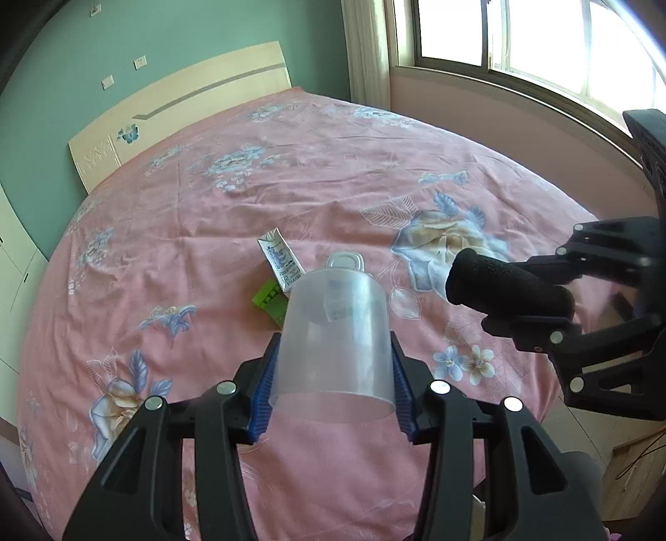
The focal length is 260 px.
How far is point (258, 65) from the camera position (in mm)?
1354

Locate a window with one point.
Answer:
(541, 37)

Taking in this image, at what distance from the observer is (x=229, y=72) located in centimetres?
128.7

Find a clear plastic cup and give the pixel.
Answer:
(335,337)

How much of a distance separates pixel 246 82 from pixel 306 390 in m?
2.097

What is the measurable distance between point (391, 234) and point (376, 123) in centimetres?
63.4

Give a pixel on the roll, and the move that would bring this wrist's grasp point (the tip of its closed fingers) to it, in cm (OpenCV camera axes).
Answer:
(507,286), offset (9.2, -2.9, -1.7)

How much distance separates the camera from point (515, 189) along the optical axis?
47.4cm

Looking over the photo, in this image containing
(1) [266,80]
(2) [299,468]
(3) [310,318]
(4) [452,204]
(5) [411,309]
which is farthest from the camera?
(1) [266,80]

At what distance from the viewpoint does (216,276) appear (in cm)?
40.6

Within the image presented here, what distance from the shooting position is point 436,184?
1.605 ft

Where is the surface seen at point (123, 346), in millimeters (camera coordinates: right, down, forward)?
(-379, 125, 323)

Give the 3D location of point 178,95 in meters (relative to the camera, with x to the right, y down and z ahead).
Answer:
(-1.114, -1.284, 1.201)

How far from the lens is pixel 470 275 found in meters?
0.119

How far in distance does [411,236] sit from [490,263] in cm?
29.4

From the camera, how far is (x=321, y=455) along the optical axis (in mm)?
219

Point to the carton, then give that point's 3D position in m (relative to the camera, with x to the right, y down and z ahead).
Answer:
(279, 259), at (-0.080, -0.024, 0.359)

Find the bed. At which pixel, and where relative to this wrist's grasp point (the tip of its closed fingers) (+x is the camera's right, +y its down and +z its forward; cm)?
[291, 187], offset (-10.2, -23.8, 42.2)

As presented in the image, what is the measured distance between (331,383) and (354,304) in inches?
1.21

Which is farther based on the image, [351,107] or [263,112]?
[263,112]

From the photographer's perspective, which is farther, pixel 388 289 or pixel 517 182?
pixel 517 182

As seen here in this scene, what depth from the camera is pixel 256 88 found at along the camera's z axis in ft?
4.844
